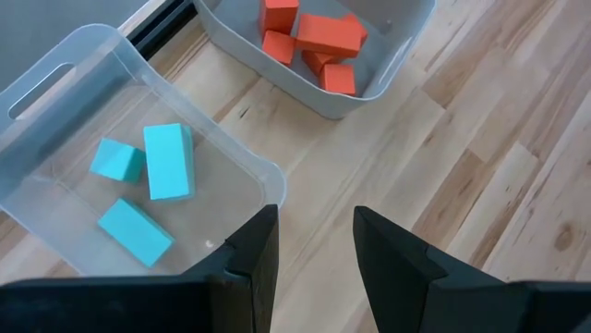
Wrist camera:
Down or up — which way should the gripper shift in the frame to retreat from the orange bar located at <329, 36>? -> down
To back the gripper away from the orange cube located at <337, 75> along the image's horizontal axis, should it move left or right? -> left
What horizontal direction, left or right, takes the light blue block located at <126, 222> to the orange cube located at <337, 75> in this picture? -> right
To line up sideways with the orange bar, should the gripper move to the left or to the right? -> right
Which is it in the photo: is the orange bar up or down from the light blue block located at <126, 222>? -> up
